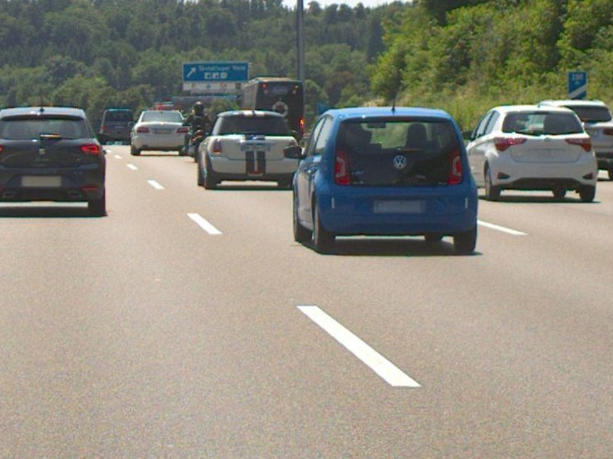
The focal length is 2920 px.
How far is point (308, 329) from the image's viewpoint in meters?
19.1

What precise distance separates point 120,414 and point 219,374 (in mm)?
1929

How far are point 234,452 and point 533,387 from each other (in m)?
3.35

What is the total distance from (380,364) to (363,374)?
2.20 feet

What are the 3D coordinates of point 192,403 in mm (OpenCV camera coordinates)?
(-574, 868, 14715)

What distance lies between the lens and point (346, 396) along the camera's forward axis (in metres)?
14.9

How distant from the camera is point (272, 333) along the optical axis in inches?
743

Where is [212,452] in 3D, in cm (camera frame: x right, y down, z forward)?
(-40, 95, 1254)

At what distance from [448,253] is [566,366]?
11.8 metres

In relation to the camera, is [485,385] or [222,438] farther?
[485,385]

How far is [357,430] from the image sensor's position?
13413mm

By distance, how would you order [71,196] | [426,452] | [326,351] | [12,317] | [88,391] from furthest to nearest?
[71,196], [12,317], [326,351], [88,391], [426,452]

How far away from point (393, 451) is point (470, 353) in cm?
484

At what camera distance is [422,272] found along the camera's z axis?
25715mm

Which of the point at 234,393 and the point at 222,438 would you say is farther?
the point at 234,393

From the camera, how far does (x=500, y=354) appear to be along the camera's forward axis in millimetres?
17485

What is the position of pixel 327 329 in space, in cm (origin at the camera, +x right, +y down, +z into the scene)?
(14, 65, 1912)

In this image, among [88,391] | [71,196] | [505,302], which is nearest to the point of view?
[88,391]

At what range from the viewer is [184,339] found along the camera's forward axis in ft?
60.2

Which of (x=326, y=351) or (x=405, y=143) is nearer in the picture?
(x=326, y=351)

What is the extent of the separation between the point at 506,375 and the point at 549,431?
277 cm

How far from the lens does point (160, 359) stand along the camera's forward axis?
1688 centimetres

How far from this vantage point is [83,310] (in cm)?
2054
